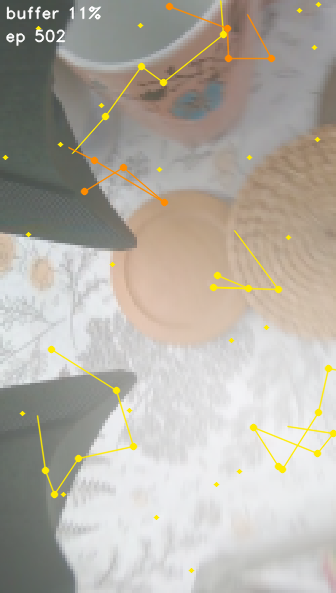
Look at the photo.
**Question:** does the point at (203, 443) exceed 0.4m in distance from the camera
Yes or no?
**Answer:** No

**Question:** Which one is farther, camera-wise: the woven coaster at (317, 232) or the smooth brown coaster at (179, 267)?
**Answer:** The smooth brown coaster, I'd say.

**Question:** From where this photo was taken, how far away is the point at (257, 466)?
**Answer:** About 0.216m.

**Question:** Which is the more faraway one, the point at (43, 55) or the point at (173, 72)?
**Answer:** The point at (173, 72) lies farther out.

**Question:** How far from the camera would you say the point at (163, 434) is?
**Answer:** Around 0.234m.

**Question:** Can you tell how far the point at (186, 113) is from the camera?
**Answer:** The point at (186, 113) sits about 0.164m away.

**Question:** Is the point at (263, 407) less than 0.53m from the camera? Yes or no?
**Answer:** Yes

